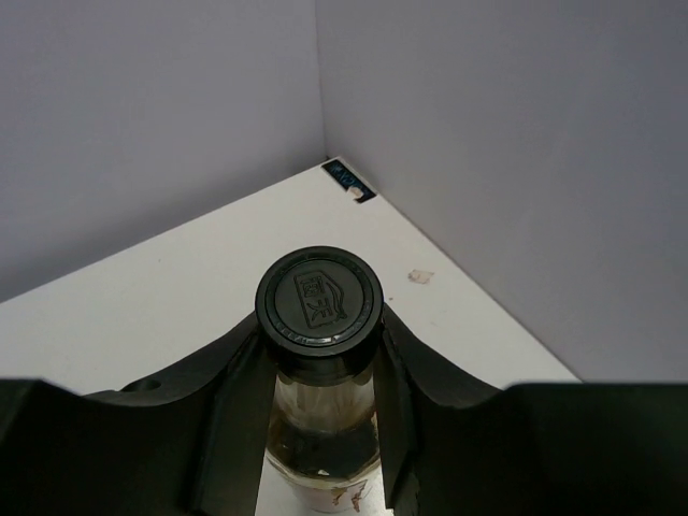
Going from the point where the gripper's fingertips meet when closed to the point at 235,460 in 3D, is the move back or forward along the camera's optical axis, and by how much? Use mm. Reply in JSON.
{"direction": "back", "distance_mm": 63}

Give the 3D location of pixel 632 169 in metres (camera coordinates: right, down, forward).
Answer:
(0.214, -0.070, 0.308)

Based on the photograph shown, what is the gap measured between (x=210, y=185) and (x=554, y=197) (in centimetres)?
48.2

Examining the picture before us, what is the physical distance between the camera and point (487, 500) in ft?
0.140

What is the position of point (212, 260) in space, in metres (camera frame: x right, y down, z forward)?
(-0.178, -0.005, 0.568)

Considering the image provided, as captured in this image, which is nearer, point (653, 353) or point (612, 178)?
point (612, 178)

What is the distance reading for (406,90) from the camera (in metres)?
0.485

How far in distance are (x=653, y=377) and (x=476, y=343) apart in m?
0.165

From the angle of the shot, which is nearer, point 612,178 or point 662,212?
point 662,212

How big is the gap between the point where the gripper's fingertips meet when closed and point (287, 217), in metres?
0.479

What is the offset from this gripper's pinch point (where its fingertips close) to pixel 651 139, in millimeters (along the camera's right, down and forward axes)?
(220, -103, 139)

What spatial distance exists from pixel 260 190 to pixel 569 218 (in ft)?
1.591

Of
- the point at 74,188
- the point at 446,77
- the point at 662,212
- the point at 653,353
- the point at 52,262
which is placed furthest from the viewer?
the point at 52,262

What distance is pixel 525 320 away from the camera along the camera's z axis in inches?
19.04

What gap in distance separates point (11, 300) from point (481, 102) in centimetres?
61.2

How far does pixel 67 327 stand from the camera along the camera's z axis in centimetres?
50.6

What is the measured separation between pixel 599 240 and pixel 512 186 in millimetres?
96

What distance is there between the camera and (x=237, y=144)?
62.7 cm

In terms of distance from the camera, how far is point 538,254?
1.392 feet

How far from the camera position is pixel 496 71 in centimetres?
37.1

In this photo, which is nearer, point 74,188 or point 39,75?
point 39,75

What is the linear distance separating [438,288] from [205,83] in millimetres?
398

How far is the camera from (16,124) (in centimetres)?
45.6

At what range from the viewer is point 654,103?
0.912ft

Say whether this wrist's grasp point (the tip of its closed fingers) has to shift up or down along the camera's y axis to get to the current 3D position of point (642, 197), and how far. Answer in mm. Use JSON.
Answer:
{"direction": "up", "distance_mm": 67}

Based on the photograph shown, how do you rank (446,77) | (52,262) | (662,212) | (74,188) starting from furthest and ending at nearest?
(52,262) → (74,188) → (446,77) → (662,212)

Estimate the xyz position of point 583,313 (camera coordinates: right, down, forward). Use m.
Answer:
(0.233, 0.048, 0.408)
